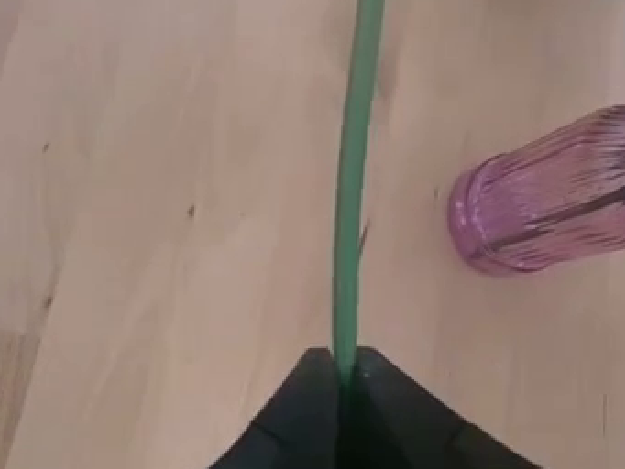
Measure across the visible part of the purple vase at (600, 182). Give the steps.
Real size ≈ 5.8 cm
Opposite edges: (584, 117), (617, 249)
Size in the image = √((617 − 584)² + (249 − 117)²) = 136 px
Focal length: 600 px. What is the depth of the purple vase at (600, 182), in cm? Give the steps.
Distance = focal length × real size / size in the image = 600 × 5.8 / 136 = 25.6 cm
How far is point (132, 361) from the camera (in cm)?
25.7
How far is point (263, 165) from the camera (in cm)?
28.8
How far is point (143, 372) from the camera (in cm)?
25.7
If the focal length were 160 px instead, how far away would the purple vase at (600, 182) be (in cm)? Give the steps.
Distance = focal length × real size / size in the image = 160 × 5.8 / 136 = 6.8 cm
